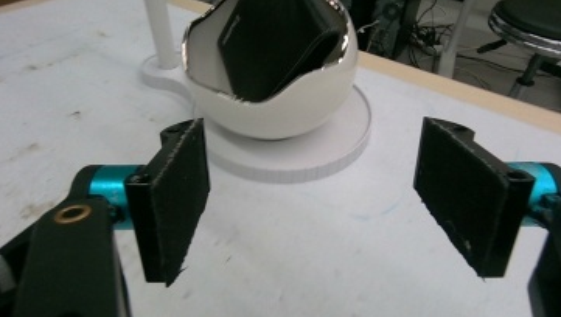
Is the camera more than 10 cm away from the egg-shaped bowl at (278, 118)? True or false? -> True
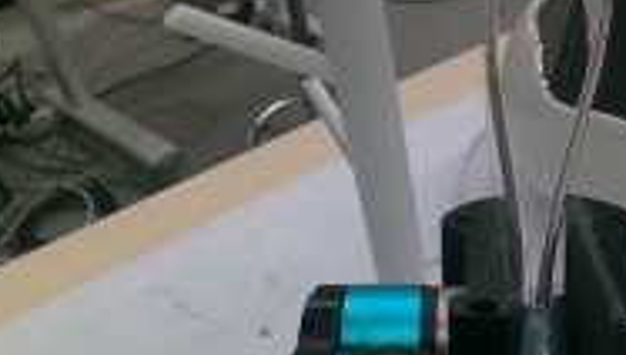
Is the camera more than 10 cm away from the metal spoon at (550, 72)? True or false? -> True
